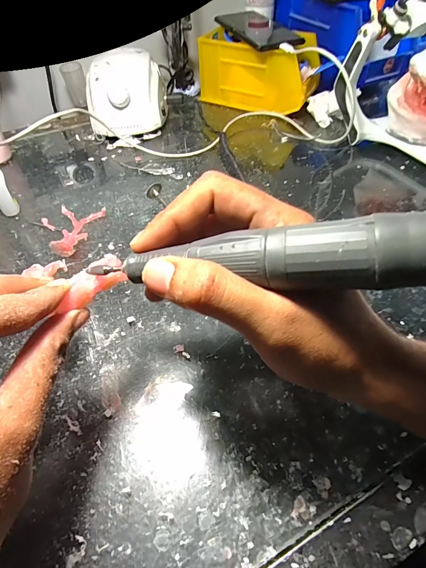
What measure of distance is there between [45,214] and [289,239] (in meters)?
0.324

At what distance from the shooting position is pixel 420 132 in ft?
1.297

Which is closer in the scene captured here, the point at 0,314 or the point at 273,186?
the point at 0,314

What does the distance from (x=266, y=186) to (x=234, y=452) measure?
11.65 inches

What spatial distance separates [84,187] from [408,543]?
43.0 cm

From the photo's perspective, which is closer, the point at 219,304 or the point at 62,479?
the point at 219,304

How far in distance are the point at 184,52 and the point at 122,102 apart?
175 mm

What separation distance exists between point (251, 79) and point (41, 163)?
12.71 inches

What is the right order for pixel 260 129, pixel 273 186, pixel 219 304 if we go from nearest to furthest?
1. pixel 219 304
2. pixel 273 186
3. pixel 260 129

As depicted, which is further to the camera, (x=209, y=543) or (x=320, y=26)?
(x=320, y=26)

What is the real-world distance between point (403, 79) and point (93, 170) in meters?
0.390

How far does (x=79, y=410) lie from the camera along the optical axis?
22.9 centimetres

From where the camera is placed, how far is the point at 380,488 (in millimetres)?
201

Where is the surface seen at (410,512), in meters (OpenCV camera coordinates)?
(0.115, 0.132, 0.192)

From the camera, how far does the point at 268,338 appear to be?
0.436ft

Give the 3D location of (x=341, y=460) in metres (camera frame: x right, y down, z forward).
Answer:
(0.081, 0.111, 0.209)

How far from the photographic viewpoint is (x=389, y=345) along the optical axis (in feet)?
0.524

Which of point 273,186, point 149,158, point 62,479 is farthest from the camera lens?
point 149,158

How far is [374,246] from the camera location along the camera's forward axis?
0.381 ft

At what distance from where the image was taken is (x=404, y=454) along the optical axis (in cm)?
21.1

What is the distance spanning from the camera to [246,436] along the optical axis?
0.720 feet

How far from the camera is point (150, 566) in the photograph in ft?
0.581

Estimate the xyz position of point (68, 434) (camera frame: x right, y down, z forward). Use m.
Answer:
(-0.095, 0.099, 0.218)
